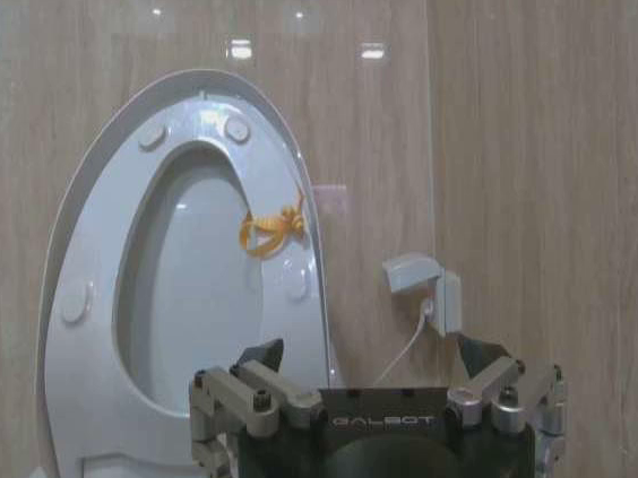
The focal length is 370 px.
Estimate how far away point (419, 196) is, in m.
0.892
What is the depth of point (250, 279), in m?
0.593
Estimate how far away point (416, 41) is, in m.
0.902
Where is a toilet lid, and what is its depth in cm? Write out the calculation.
Position in the image: (155, 296)
Opposite edges: (44, 288), (321, 268)
Size in the image = sqrt((321 - 44)**2 + (288 - 268)**2) = 278 px
Physical size ~ 39.0 cm
Depth = focal length * physical size / size in the image = 370 * 39.0 / 278 = 51.9 cm
